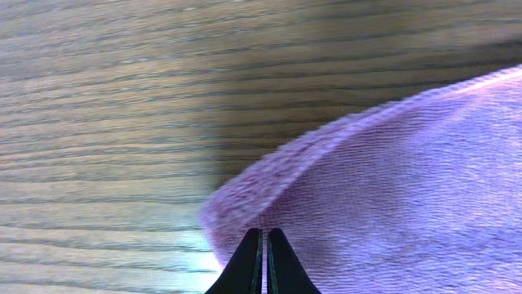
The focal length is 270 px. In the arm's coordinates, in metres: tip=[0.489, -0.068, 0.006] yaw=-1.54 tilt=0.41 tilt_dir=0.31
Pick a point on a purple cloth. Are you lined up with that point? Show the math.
Purple cloth: at (388, 192)
Going straight down, the gripper lands at: (264, 228)
Error right in the picture ≈ 0.043 m
Error up in the picture ≈ 0.020 m
Picture right, in the arm's axes = (cos(yaw), sin(yaw)) = (cos(-1.54), sin(-1.54)) = (0.031, -1.000)
Picture up, in the arm's axes = (-sin(yaw), cos(yaw)) = (1.000, 0.031)
Move = error right · picture right + error up · picture up = 0.043 · (0.031, -1.000) + 0.020 · (1.000, 0.031) = (0.021, -0.042) m
New position = tip + move = (0.489, -0.068) + (0.021, -0.042) = (0.510, -0.110) m
Distance to move = √(0.021² + (-0.042)²) = 0.047 m
Lined up (within 0.02 m)? 0.047 ≥ 0.02, so no
